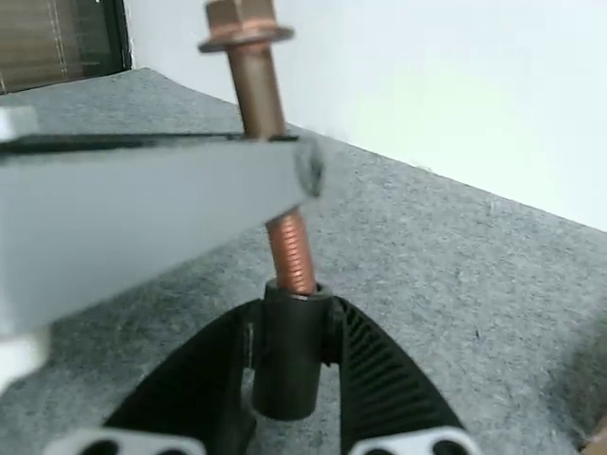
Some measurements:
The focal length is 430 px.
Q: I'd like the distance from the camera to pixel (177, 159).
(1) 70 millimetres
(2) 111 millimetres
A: (1) 70 millimetres
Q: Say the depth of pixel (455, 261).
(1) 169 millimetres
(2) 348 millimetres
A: (2) 348 millimetres
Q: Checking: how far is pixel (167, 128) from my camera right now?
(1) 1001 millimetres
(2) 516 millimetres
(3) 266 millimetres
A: (2) 516 millimetres
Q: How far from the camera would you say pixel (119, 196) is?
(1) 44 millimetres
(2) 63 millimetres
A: (2) 63 millimetres
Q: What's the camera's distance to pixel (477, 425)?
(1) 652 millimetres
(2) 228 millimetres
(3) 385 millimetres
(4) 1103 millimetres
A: (2) 228 millimetres
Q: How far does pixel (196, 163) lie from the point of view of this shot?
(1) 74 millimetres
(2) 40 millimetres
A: (1) 74 millimetres
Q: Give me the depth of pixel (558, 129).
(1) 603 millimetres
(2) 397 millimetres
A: (2) 397 millimetres
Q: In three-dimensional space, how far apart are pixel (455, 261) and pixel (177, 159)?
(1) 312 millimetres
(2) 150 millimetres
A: (1) 312 millimetres
